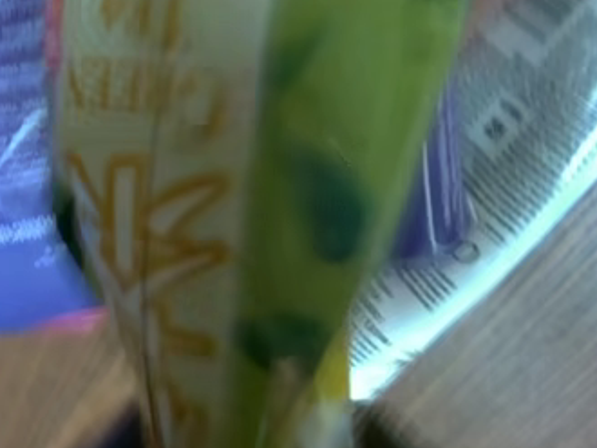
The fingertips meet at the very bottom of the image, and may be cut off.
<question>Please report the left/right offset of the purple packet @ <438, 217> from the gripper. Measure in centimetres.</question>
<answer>4.4 cm to the right.</answer>
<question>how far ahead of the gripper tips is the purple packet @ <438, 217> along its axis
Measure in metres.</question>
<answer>0.053 m.</answer>
